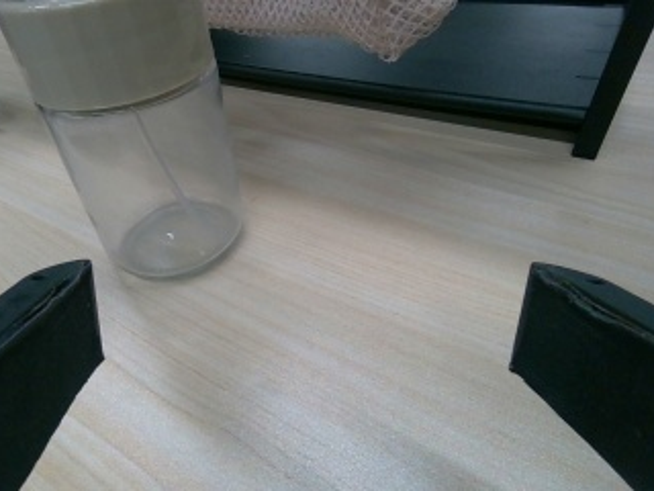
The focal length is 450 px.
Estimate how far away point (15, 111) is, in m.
0.336
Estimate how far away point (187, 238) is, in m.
0.175
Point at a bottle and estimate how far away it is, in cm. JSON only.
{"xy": [137, 144], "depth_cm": 14.3}
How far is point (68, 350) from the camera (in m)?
0.081
